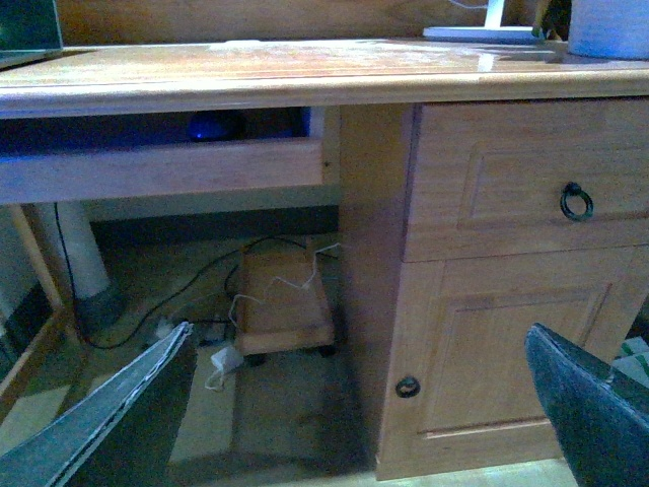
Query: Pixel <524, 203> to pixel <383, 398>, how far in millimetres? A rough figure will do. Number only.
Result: 391
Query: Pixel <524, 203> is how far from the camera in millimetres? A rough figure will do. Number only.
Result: 496
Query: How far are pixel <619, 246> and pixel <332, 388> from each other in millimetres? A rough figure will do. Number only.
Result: 680
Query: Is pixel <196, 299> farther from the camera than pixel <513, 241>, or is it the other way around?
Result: pixel <196, 299>
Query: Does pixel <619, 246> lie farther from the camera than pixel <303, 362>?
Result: nope
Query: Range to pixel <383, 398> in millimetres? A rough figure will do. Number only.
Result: 684
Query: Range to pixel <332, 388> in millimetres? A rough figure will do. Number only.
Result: 991
